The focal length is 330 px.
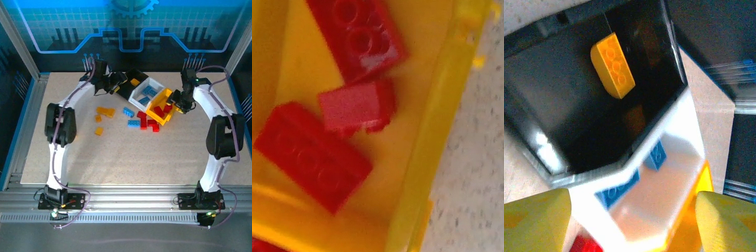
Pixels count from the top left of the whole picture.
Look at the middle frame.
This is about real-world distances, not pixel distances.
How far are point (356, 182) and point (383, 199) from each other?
2.8cm

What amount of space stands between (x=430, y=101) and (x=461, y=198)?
4.07 inches

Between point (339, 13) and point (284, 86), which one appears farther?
point (284, 86)

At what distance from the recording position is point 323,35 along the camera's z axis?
0.16 m

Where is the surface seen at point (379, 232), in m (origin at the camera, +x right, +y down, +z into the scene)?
(0.001, 0.064, 0.192)

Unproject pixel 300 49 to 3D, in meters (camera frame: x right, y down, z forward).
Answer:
(-0.045, -0.045, 0.193)

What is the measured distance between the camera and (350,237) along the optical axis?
0.18 metres

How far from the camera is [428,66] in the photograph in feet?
0.58

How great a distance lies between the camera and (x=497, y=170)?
17.8 cm

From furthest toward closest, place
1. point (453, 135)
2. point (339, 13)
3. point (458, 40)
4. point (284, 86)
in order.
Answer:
point (284, 86) > point (453, 135) > point (339, 13) > point (458, 40)

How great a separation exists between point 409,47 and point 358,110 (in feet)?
0.15

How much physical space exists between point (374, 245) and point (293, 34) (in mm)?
130

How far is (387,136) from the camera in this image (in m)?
0.19

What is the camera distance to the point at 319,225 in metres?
0.19

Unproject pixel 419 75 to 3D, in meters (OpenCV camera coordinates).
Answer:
(0.022, -0.027, 0.178)

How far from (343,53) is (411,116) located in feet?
0.17

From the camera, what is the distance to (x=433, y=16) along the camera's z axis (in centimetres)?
16.9

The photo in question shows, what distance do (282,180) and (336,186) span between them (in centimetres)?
5.1

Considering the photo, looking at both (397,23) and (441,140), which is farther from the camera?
(397,23)

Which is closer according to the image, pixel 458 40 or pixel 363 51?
pixel 458 40

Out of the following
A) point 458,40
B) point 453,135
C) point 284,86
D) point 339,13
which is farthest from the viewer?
point 284,86

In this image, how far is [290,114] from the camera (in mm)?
181

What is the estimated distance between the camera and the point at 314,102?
0.20 m
